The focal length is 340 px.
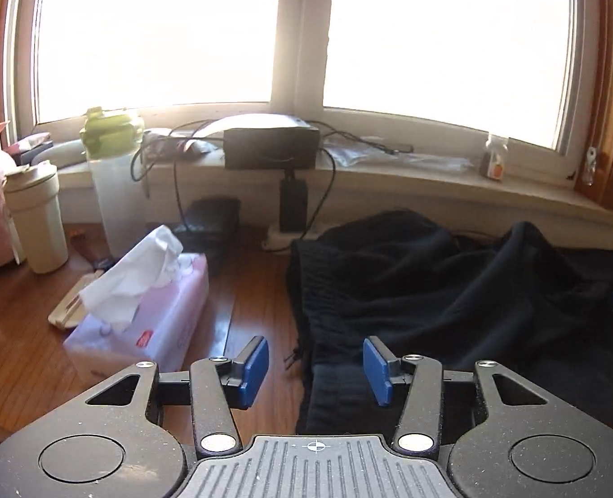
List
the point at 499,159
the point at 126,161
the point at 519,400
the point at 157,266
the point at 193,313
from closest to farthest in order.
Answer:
the point at 519,400
the point at 157,266
the point at 193,313
the point at 126,161
the point at 499,159

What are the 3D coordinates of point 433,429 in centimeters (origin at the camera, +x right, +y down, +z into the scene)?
(2.6, 3.7, 5.9)

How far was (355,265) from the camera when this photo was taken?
0.38m

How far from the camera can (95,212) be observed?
0.53m

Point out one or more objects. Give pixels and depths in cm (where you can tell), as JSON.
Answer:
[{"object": "pink tissue pack", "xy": [152, 315], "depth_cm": 26.6}, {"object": "brown wooden table", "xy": [17, 351]}, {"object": "rumpled black fabric garment", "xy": [444, 297], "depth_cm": 34.7}]

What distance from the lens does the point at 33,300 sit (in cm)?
33.7

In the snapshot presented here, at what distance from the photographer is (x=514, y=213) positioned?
56.2cm

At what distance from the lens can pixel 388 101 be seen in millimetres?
587

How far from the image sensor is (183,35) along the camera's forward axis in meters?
0.54

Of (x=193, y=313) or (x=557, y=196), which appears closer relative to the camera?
(x=193, y=313)

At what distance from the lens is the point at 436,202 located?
0.53 metres

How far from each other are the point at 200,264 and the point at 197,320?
6.1cm

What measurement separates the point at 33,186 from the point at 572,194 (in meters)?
1.00

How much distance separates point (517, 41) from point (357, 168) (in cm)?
48.8

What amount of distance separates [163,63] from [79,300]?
1.626 ft

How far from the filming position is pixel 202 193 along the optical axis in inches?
19.60

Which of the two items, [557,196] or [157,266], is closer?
[157,266]

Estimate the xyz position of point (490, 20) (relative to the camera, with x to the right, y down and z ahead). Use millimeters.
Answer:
(372, -471, 490)
